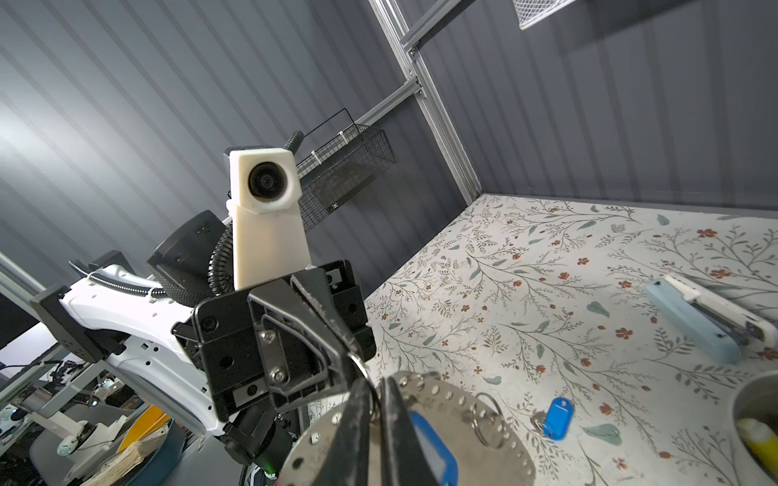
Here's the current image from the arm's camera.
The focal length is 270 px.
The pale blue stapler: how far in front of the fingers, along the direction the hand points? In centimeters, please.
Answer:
About 19.4 centimetres along the axis.
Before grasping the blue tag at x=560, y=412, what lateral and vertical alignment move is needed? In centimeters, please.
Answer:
Move the gripper 22.3 centimetres right and 23.3 centimetres down.
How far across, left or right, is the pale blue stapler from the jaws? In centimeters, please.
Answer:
36.2 centimetres right to line up with the pale blue stapler.
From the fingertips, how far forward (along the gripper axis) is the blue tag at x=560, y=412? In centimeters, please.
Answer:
Something like 13.7 centimetres.
